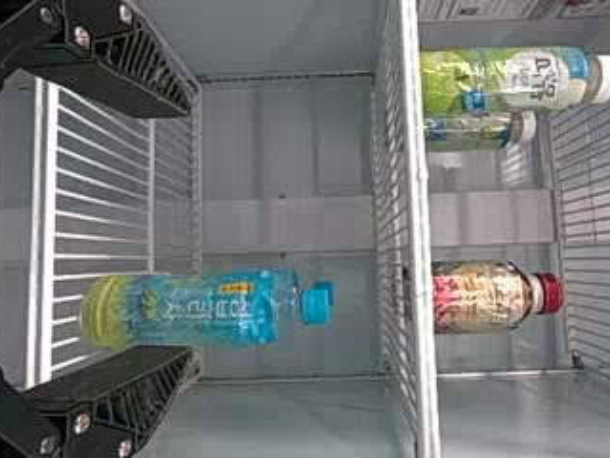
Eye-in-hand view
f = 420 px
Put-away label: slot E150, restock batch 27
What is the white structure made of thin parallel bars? A wire shelf rack
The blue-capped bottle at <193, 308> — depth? 35.1 cm
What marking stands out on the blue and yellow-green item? It has large white lettering printed across its blue part.
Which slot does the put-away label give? Slot E150
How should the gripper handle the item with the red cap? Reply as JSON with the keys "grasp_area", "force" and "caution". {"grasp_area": "middle of the body", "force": "gentle but firm", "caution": "avoid twisting the cap or hitting the wire rack"}
